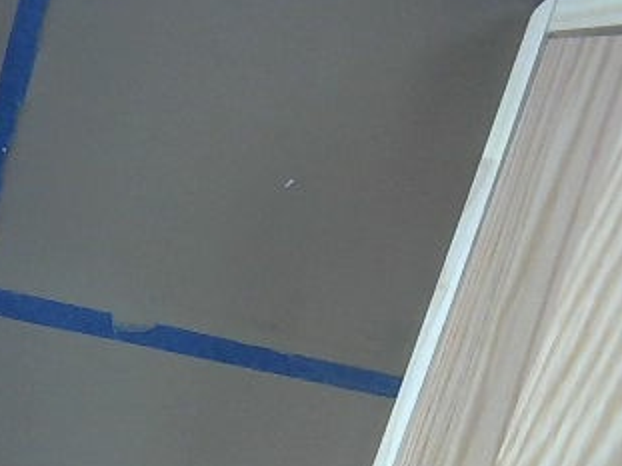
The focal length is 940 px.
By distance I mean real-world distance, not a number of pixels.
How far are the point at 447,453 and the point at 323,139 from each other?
0.128 meters

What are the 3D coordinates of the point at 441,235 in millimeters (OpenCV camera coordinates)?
(54, 1, 386)

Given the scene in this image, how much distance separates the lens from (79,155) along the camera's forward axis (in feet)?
1.101

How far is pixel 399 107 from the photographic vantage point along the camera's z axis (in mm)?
369

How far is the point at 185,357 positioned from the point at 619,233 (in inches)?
7.35

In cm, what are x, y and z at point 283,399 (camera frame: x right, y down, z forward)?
(-1.1, 6.7, 37.6)

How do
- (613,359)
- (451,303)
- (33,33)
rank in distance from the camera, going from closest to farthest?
(613,359) → (33,33) → (451,303)

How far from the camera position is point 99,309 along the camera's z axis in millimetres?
347

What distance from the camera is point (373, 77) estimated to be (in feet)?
1.193

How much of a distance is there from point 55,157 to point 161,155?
0.122 feet

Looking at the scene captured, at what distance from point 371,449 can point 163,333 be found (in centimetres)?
10.4

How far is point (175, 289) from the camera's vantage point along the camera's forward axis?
13.95 inches

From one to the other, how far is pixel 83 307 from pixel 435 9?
6.91 inches

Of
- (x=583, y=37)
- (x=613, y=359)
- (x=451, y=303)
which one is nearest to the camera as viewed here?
(x=613, y=359)

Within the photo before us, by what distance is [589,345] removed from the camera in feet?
0.746

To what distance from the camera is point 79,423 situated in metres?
0.352

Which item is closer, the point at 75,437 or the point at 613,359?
the point at 613,359

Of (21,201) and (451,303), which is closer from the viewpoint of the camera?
(21,201)

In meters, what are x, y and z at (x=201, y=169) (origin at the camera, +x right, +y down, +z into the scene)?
(-0.041, -0.024, 0.350)

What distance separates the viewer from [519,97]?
0.372m

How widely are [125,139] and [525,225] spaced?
0.488 feet

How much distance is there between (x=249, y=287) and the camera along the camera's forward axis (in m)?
0.363

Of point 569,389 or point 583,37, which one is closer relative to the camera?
point 569,389
